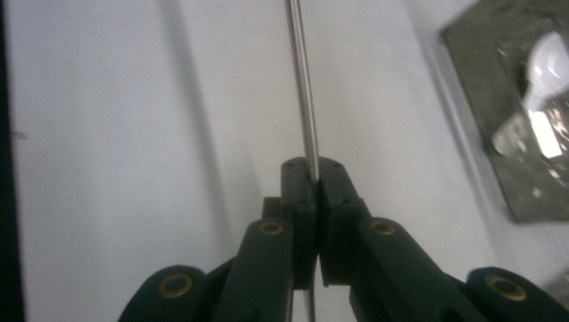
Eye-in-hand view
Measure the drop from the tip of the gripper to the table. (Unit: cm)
2.9 cm
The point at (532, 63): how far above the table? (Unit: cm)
4.5 cm
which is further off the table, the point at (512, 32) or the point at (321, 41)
The point at (512, 32)
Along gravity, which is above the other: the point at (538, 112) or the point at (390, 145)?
The point at (538, 112)
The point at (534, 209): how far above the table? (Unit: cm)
1.8 cm
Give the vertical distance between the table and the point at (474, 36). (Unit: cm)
2.3 cm
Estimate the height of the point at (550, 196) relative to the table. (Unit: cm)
2.9 cm
